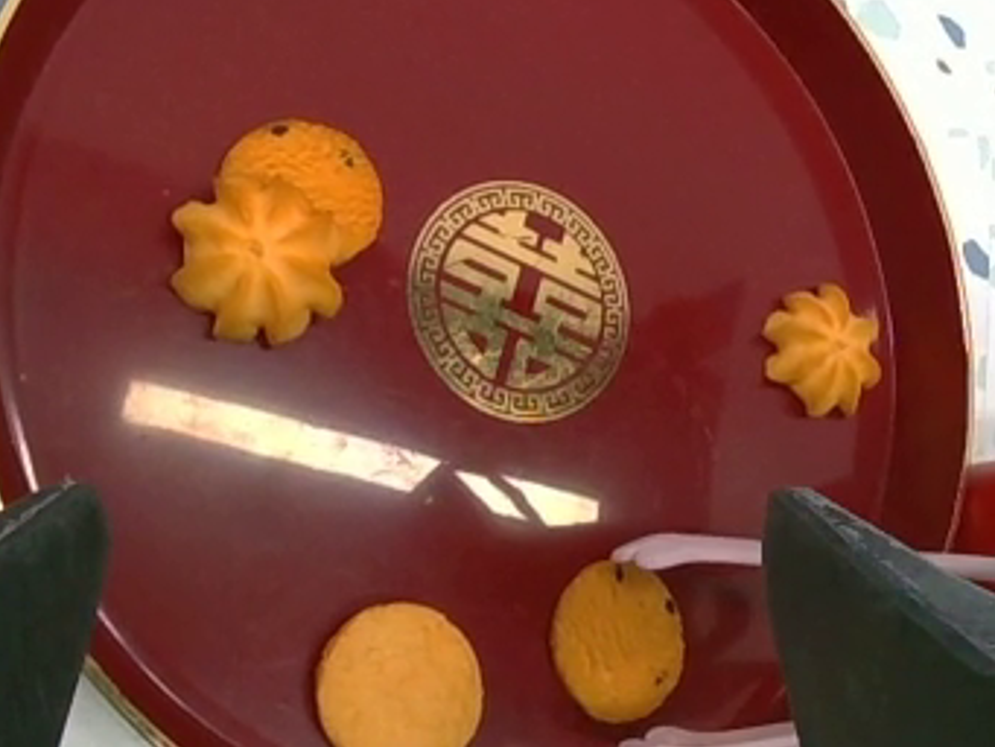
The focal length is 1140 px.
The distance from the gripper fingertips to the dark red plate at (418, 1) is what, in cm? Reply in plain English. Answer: Looks like 21.9 cm.
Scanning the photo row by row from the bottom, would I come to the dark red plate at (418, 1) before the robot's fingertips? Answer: No.
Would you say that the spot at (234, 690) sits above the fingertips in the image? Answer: No.
